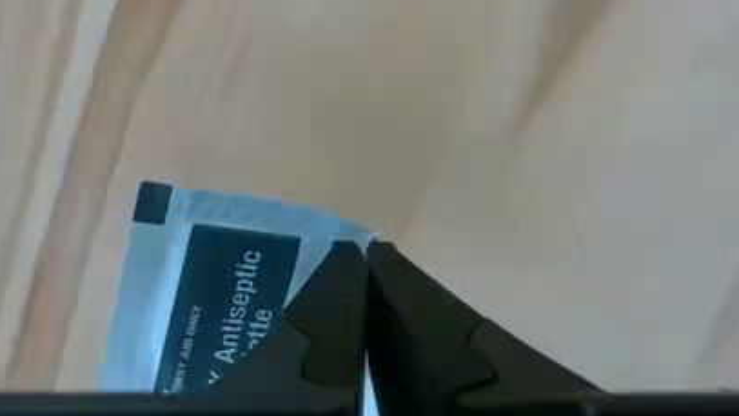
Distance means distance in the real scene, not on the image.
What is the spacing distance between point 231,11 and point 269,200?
4.6 centimetres

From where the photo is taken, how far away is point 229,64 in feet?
0.445

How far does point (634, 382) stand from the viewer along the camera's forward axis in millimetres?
165

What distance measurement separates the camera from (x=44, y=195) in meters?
0.139

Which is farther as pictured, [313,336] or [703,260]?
[703,260]

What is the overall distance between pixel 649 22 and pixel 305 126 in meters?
0.085

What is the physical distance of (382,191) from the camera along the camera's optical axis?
0.146 meters

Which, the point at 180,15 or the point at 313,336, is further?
the point at 180,15

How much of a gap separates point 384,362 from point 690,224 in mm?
108

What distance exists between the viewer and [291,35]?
0.445 feet

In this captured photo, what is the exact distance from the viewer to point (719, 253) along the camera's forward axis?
15.9 centimetres

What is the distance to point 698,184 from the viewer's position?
0.154m

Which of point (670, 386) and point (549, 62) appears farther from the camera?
point (670, 386)

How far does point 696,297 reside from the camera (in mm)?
161

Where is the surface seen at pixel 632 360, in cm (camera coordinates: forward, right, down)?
(16.4, 6.9, 4.0)

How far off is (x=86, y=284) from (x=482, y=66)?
0.369 feet

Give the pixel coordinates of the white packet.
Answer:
(206, 302)

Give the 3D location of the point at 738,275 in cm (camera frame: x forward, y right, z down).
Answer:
(16.1, 9.4, 1.7)
